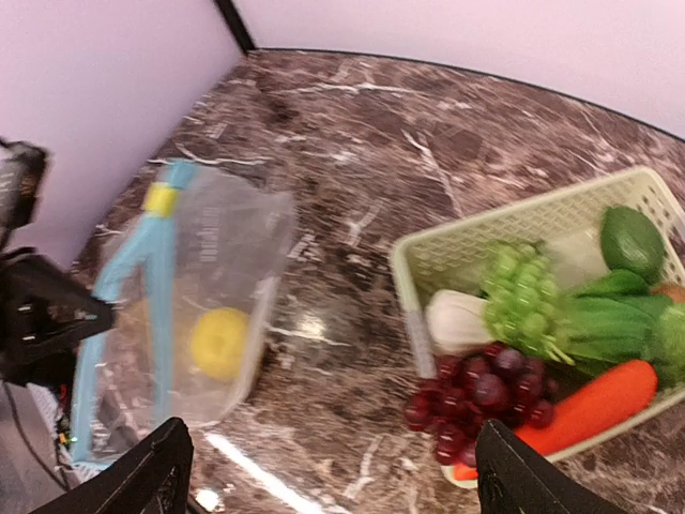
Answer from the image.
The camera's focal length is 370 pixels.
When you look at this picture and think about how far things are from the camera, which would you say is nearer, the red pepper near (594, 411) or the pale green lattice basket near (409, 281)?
the red pepper
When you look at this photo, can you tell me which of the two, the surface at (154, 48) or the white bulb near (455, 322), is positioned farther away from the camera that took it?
the surface at (154, 48)
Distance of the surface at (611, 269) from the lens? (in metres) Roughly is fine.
about 0.30 m
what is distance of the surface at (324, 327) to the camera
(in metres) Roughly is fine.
about 0.39 m
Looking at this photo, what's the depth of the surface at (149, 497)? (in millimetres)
about 68 mm
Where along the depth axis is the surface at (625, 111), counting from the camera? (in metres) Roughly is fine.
about 0.41 m
